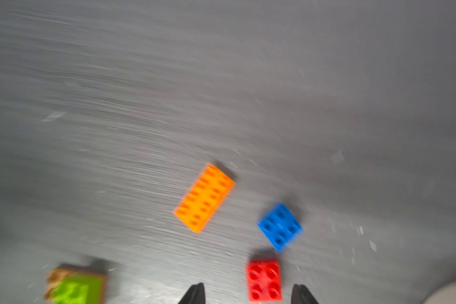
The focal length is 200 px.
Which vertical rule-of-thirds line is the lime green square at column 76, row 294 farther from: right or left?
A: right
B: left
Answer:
A
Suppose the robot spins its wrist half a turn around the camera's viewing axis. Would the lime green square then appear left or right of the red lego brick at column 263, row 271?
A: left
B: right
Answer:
B
